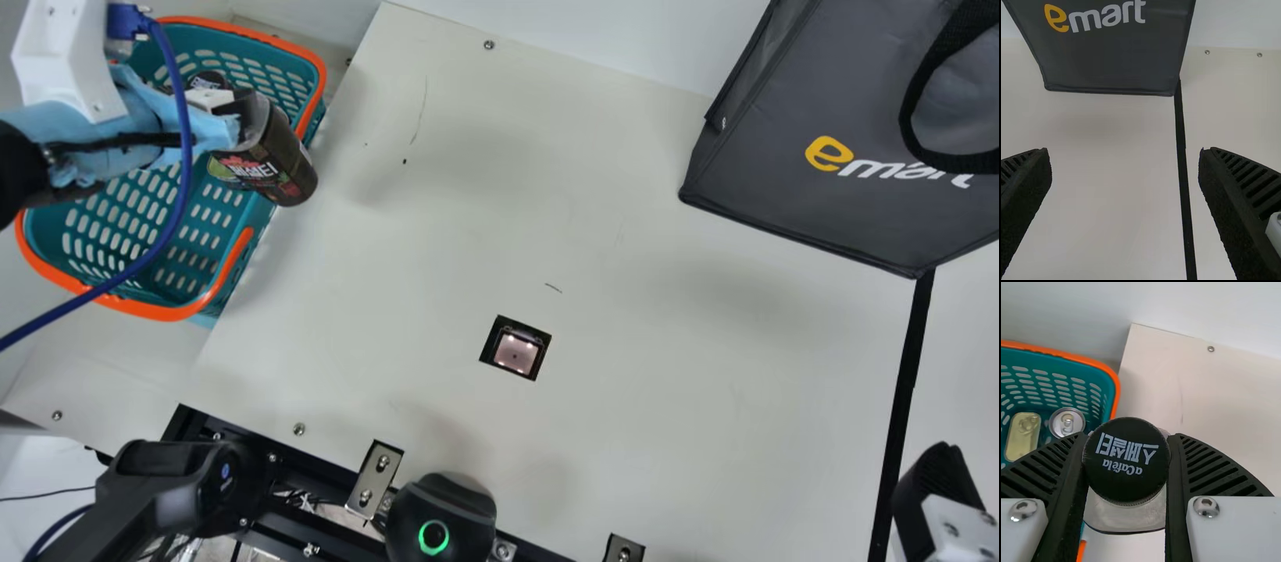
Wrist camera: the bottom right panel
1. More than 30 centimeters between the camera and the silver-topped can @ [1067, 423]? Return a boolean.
true
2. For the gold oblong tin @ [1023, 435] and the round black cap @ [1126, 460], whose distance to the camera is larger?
the gold oblong tin
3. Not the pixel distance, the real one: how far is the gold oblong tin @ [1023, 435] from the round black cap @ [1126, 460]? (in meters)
~0.409 meters
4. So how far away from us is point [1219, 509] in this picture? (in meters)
~0.067 meters
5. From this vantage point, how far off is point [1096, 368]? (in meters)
~0.359 meters
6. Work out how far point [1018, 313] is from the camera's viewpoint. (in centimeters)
~48.0 centimeters
